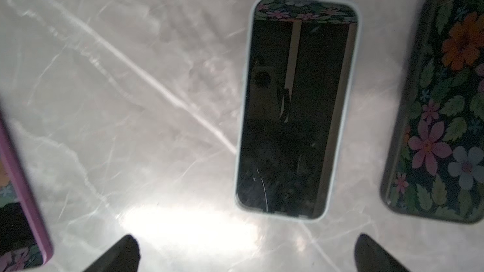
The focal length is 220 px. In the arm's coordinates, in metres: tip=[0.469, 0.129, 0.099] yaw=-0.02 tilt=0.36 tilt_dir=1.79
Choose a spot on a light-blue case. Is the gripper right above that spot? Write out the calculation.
Light-blue case: at (295, 108)
Going straight down, the gripper lands at: (248, 178)
Error right in the picture ≈ 0.034 m
Error up in the picture ≈ 0.053 m
Picture right, in the arm's axes = (cos(yaw), sin(yaw)) = (cos(-0.02), sin(-0.02)) = (1.000, -0.020)
Picture up, in the arm's axes = (-sin(yaw), cos(yaw)) = (0.020, 1.000)
Move = error right * picture right + error up * picture up = 0.034 * (1.000, -0.020) + 0.053 * (0.020, 1.000) = (0.035, 0.052) m
New position = tip + move = (0.469, 0.129) + (0.035, 0.052) = (0.504, 0.181) m
Distance to move = sqrt(0.035^2 + 0.052^2) = 0.063 m
Lined up (within 0.02 m)? 0.063 >= 0.02, so no
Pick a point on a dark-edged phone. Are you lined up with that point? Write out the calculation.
Dark-edged phone: at (461, 105)
Going straight down, the gripper lands at: (248, 178)
Error right in the picture ≈ 0.141 m
Error up in the picture ≈ 0.055 m
Picture right, in the arm's axes = (cos(yaw), sin(yaw)) = (cos(-0.02), sin(-0.02)) = (1.000, -0.020)
Picture up, in the arm's axes = (-sin(yaw), cos(yaw)) = (0.020, 1.000)
Move = error right * picture right + error up * picture up = 0.141 * (1.000, -0.020) + 0.055 * (0.020, 1.000) = (0.142, 0.052) m
New position = tip + move = (0.469, 0.129) + (0.142, 0.052) = (0.611, 0.181) m
Distance to move = sqrt(0.142^2 + 0.052^2) = 0.151 m
Lined up (within 0.02 m)? 0.151 >= 0.02, so no
